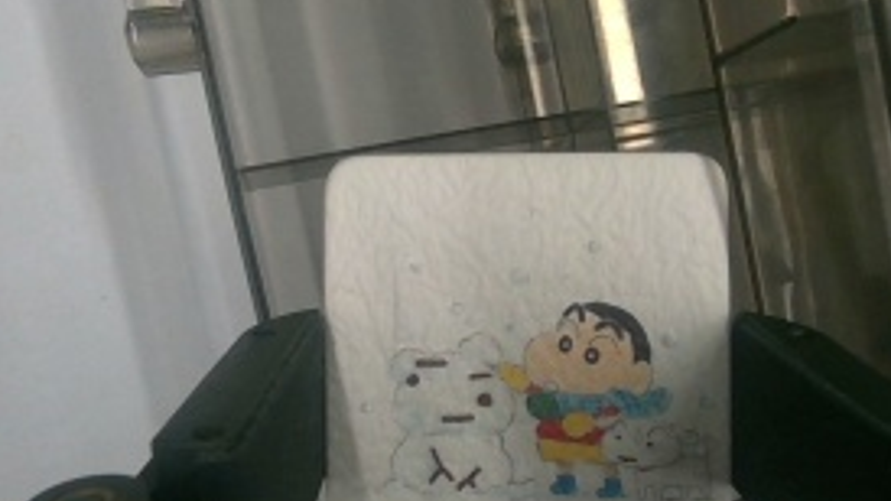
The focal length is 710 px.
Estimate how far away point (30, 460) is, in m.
0.147
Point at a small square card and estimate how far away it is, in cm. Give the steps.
Location: (525, 274)
Edge pixels: (330, 356), (726, 356)
Apparent size = 726 - 330 = 396 px
Physical size ≈ 4.8 cm
Depth = focal length × physical size / apparent size = 710 × 4.8 / 396 = 8.6 cm
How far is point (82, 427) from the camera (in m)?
0.150
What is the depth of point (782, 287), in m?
0.110
